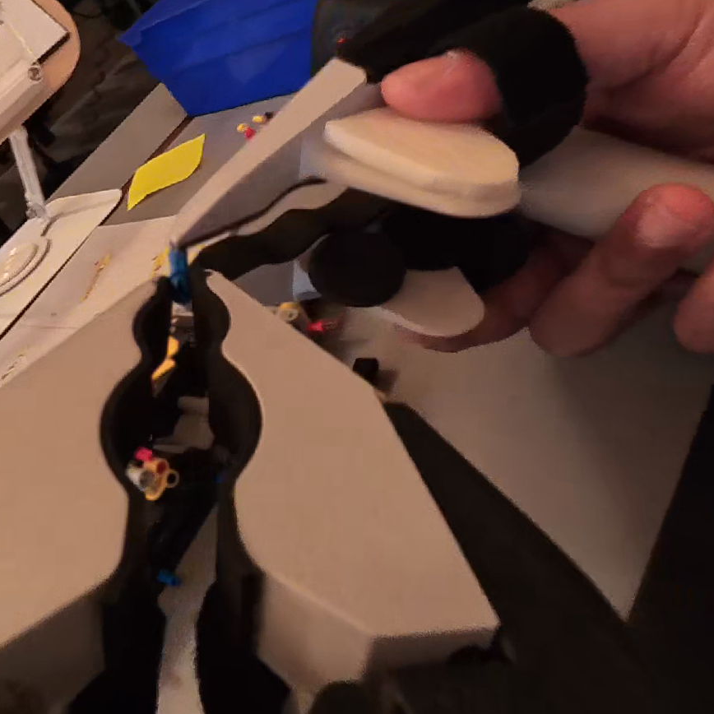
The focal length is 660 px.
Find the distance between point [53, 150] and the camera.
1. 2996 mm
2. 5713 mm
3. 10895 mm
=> 1
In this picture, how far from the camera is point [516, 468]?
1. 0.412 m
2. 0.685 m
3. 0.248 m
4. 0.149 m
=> 3
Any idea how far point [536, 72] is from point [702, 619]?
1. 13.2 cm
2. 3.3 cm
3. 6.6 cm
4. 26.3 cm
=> 1
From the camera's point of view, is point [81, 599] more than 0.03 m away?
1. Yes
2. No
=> 1
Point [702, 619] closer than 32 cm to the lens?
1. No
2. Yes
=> 2
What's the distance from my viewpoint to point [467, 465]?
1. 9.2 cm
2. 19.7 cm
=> 1
